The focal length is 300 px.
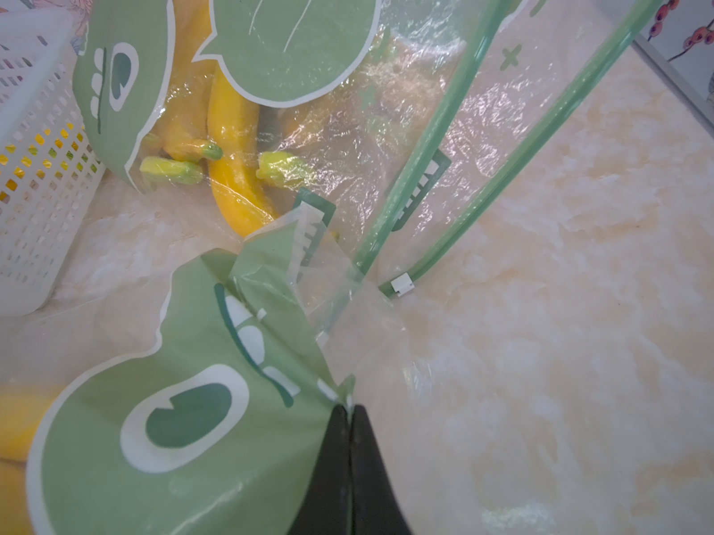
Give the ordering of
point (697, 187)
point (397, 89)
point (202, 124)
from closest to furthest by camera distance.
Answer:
point (397, 89) → point (202, 124) → point (697, 187)

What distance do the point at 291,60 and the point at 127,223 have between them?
8.88 inches

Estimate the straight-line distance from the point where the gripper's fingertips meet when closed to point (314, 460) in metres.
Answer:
0.020

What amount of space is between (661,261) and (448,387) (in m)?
0.181

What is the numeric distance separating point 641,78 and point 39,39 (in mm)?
570

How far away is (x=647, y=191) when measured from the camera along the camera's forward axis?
0.245 meters

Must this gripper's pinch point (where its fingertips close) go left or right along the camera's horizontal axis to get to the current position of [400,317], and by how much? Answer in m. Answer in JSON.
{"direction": "right", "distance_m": 0.032}

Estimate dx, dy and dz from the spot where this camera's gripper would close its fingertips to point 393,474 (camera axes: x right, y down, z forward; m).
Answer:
(0.023, 0.071, 0.092)

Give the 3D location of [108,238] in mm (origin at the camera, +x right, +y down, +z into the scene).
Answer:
(-234, -26, 278)

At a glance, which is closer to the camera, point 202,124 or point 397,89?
point 397,89

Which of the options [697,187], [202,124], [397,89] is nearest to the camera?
[397,89]

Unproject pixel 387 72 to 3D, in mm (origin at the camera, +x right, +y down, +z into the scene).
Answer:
(18, -107, 172)

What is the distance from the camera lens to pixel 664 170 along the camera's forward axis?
0.250 m

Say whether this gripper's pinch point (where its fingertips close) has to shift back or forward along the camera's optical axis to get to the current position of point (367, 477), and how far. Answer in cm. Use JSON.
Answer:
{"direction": "back", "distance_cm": 2.9}

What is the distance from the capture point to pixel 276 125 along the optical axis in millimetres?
189

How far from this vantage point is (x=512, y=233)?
24.2 cm

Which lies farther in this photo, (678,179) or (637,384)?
(678,179)

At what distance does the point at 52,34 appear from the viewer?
0.256 m

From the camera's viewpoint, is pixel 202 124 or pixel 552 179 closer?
pixel 202 124

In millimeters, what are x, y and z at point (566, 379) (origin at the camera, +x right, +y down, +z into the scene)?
(136, 68, 199)

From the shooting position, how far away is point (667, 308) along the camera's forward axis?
209mm

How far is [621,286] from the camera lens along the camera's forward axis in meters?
0.218

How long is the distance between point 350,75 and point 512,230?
0.548 feet

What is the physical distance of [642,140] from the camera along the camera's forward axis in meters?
0.264

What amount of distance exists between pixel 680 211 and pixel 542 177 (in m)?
0.100

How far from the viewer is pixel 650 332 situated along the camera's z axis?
0.204 metres

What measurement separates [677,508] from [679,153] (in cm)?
25.2
